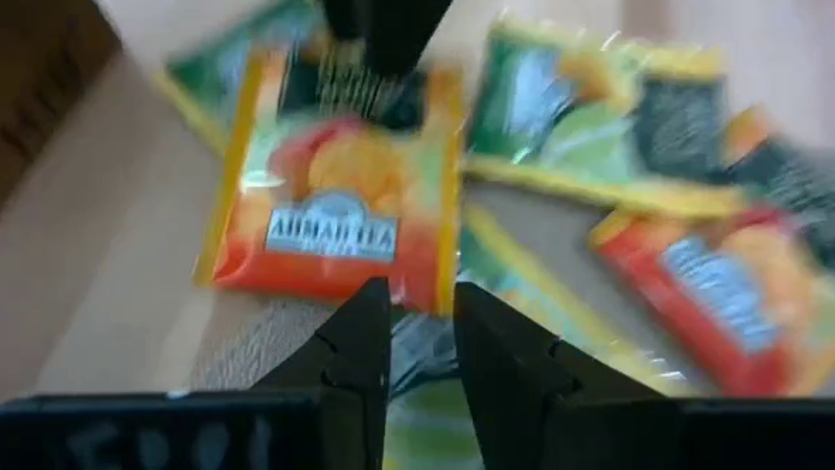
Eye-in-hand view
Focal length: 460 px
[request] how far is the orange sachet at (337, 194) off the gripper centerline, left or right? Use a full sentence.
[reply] The left-right offset of the orange sachet at (337, 194) with respect to the end effector is 2.3 centimeters to the left.
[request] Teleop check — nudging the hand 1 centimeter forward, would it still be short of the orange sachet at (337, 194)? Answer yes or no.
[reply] yes
